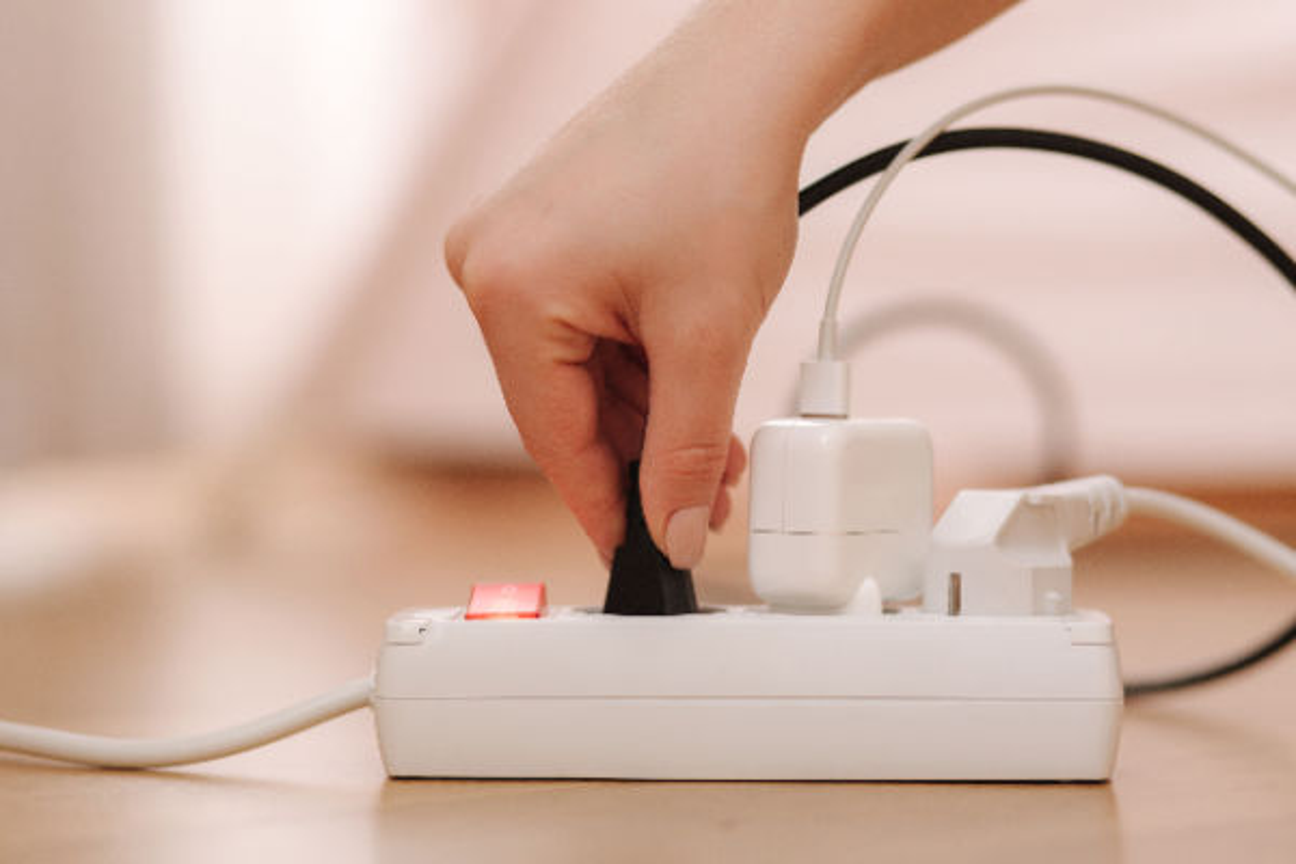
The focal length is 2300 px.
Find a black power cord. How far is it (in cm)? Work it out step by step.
Pixel: (1130, 167)
Endpoints: (1005, 128), (1294, 638)
Span in the image = √((1294 − 1005)² + (638 − 128)²) = 586 px
True span ≈ 18.4 cm
Distance = focal length × true span / span in the image = 2300 × 18.4 / 586 = 72.2 cm
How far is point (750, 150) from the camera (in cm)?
61.7
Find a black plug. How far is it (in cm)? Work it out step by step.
Pixel: (644, 569)
Endpoints: (631, 463), (655, 614)
Span in the image = √((655 − 631)² + (614 − 463)²) = 153 px
True span ≈ 4.4 cm
Distance = focal length × true span / span in the image = 2300 × 4.4 / 153 = 66.1 cm
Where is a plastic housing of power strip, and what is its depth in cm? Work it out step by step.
Pixel: (748, 698)
Endpoints: (379, 698), (1117, 698)
Span in the image = 1117 − 379 = 738 px
True span ≈ 20.6 cm
Distance = focal length × true span / span in the image = 2300 × 20.6 / 738 = 64.2 cm
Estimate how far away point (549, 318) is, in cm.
62.8
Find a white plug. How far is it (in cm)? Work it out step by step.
Pixel: (1016, 547)
Endpoints: (923, 592), (1124, 493)
Span in the image = √((1124 − 923)² + (592 − 493)²) = 224 px
True span ≈ 6.6 cm
Distance = focal length × true span / span in the image = 2300 × 6.6 / 224 = 67.8 cm
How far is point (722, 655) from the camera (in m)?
0.64
